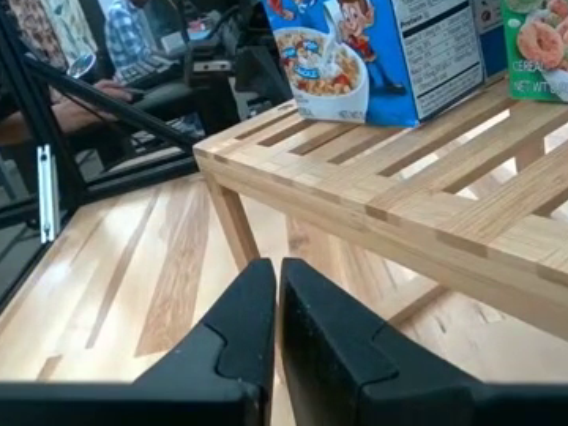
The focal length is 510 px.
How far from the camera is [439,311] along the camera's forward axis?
1.123ft

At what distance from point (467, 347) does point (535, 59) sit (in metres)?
0.188

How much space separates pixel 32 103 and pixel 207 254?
15.69 inches

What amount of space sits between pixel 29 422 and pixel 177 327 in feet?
1.291

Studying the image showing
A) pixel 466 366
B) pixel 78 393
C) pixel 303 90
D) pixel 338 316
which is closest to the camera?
pixel 78 393

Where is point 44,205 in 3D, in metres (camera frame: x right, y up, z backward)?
(-0.341, 0.010, -0.691)

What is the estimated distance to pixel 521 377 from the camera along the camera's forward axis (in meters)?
0.282

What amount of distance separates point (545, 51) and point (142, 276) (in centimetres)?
41.8

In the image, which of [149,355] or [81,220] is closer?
[149,355]

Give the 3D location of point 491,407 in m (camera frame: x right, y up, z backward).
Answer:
(0.014, -0.013, -0.037)

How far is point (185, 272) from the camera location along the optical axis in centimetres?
48.5

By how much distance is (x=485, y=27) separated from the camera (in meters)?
0.192

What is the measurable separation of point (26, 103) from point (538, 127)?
0.709 meters

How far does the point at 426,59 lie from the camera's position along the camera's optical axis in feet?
0.596

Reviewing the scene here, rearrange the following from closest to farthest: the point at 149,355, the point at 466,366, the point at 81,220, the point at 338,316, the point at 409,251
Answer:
1. the point at 338,316
2. the point at 409,251
3. the point at 466,366
4. the point at 149,355
5. the point at 81,220

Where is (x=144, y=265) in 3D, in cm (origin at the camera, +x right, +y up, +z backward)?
(-14.7, -5.5, -52.3)

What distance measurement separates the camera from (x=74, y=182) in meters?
0.775

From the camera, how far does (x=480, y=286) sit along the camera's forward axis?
0.387 ft

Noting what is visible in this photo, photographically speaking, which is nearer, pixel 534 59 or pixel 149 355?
pixel 534 59

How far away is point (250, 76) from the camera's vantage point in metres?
0.611

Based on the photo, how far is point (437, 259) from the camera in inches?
4.89

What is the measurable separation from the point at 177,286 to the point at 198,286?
2.3 cm

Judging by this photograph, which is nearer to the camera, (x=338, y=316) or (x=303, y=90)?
(x=338, y=316)
